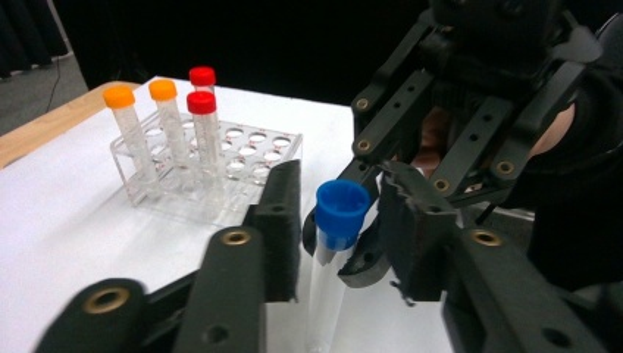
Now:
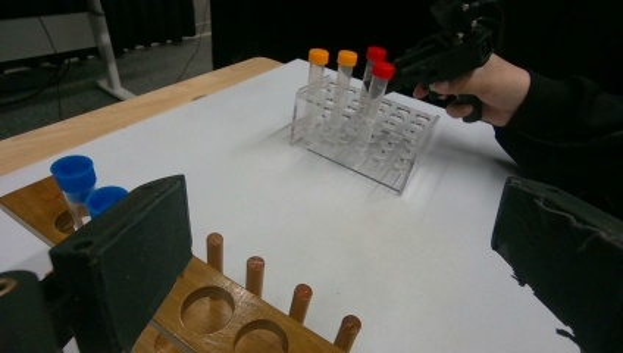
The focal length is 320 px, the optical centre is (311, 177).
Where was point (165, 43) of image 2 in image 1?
[29, 69]
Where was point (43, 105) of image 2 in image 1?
out of view
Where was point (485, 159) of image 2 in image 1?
hidden
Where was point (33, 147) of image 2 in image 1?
out of view
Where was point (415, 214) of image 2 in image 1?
hidden
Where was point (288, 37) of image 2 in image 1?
[166, 41]
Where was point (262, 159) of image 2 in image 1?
[90, 243]
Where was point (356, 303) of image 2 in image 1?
out of view
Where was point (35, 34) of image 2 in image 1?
out of view
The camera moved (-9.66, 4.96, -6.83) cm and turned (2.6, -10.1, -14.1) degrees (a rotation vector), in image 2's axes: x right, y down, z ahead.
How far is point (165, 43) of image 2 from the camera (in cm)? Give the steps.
In image 1: (29, 69)
Lens distortion: small
With the camera's turn undone = (29, 69) rotated by (-2.6, 10.1, 14.1) degrees = (147, 46)
Parallax in x = 147 - 165 = -18 px
Pixels from centre = 147 - 311 = -164 px
Depth = (focal length * move right - pixels from centre * move ahead) / parallax = (320 * (-9.66) - (-164) * (-6.83)) / (-18) = (-3091.2 - 1120.12) / (-18) = -4211.32 / (-18) = 234.0 cm
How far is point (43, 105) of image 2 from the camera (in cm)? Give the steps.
In image 1: out of view, so can't triangulate
Depth ~ 151.6 cm
